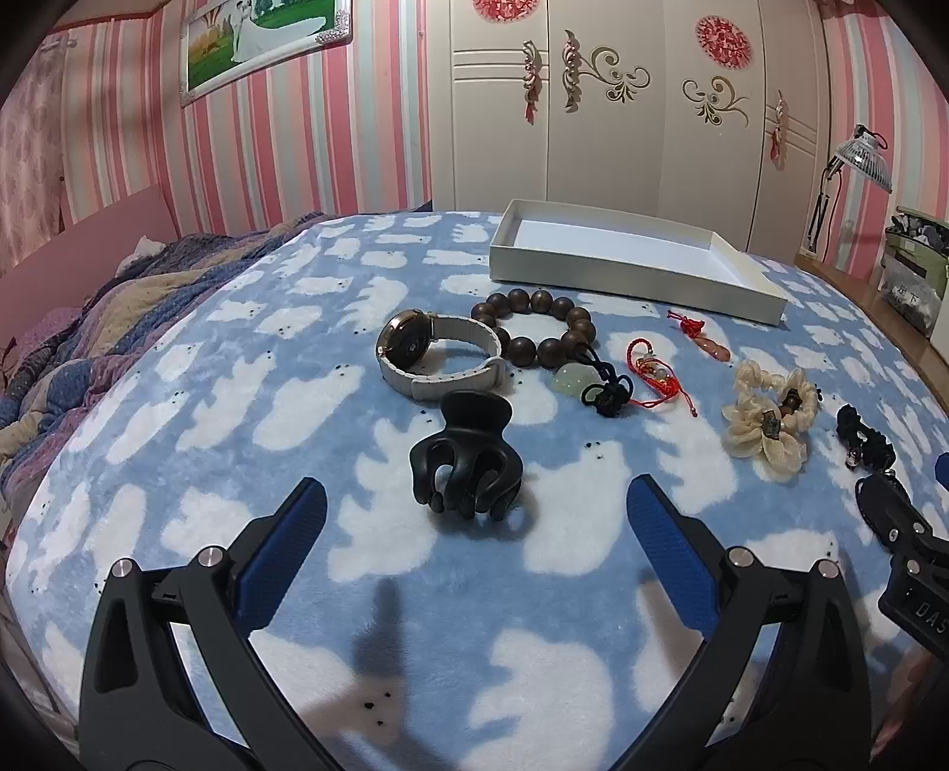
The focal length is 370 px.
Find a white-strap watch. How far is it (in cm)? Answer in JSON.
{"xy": [407, 335], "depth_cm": 22.7}
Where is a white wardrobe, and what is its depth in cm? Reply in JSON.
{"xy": [653, 118], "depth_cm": 87.8}
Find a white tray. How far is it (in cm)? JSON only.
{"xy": [548, 252], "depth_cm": 31.8}
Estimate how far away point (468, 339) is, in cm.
24.8
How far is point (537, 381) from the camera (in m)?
0.23
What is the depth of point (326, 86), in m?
1.35
